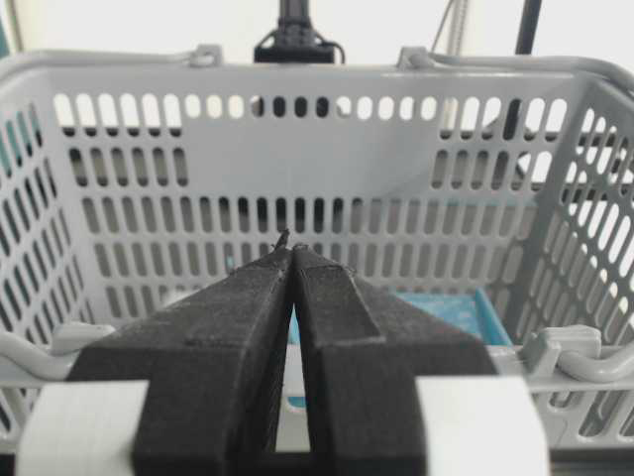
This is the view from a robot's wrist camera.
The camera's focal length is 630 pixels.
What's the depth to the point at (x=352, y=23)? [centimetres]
94.1 centimetres
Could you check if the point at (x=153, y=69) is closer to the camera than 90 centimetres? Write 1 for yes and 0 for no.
1
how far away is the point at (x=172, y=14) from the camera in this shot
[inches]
37.1 inches
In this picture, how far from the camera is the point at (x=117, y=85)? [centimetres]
36.9 centimetres
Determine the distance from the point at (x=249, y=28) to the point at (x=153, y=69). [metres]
0.624 metres
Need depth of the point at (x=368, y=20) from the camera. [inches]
37.0 inches
